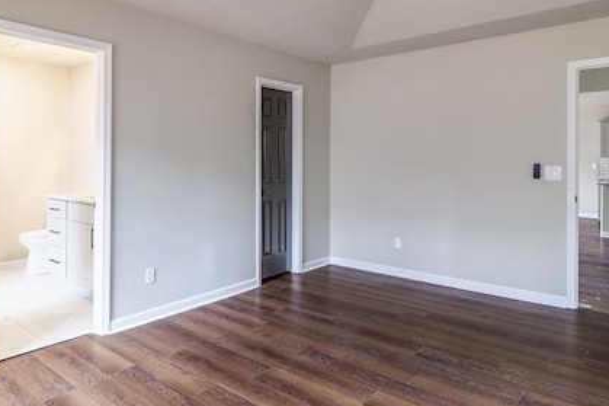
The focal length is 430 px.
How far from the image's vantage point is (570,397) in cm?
265

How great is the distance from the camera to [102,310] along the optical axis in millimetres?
3208

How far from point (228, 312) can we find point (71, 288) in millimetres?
1735

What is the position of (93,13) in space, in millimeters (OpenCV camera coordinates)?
(-1554, -1392, 2978)

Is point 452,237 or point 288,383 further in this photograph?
point 452,237

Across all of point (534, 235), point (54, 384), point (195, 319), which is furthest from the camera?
point (534, 235)

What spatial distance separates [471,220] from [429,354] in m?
1.94

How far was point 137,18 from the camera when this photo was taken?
3273 mm

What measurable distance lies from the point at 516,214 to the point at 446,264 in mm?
870

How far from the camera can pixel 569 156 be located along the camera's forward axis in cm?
413

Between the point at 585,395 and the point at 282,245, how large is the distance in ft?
10.3

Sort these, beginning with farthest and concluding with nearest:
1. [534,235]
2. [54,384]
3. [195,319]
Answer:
1. [534,235]
2. [195,319]
3. [54,384]

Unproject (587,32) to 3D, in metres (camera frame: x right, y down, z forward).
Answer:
(2.45, -1.50, 3.96)

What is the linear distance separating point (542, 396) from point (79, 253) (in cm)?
382

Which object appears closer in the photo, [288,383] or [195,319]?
[288,383]

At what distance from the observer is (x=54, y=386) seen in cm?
248

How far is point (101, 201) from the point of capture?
10.2 feet

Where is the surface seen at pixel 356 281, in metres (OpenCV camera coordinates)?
(0.56, 0.86, 4.93)

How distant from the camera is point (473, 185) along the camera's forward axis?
4650 mm

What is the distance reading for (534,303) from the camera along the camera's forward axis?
4.36m

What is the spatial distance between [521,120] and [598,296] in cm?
193

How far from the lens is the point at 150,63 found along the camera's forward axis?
11.1 ft
